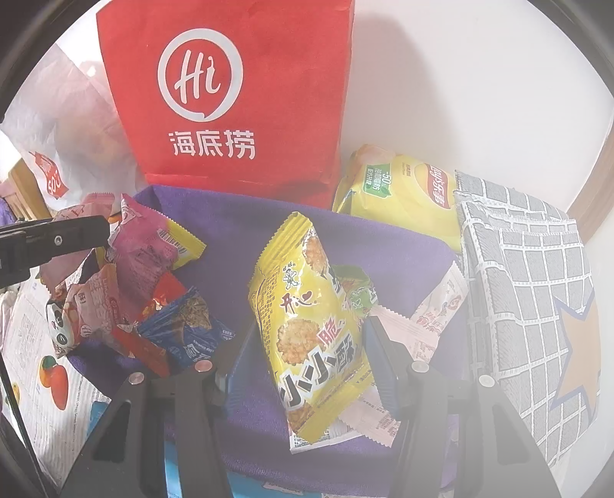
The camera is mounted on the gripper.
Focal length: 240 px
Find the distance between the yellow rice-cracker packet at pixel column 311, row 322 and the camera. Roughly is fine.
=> 9 cm, roughly.
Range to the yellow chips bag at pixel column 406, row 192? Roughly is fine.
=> Estimated at 21 cm.
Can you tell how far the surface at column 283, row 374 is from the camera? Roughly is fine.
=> It's about 9 cm away.
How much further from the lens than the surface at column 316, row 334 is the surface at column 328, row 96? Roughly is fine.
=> Roughly 4 cm farther from the camera.
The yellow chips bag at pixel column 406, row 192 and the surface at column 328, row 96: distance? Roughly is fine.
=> Around 13 cm.
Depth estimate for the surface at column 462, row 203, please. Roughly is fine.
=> Depth: 18 cm.
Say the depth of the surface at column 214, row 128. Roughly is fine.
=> Its depth is about 16 cm.
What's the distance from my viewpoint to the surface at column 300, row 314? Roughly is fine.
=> 9 cm or so.
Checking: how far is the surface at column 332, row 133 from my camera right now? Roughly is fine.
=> Estimated at 15 cm.
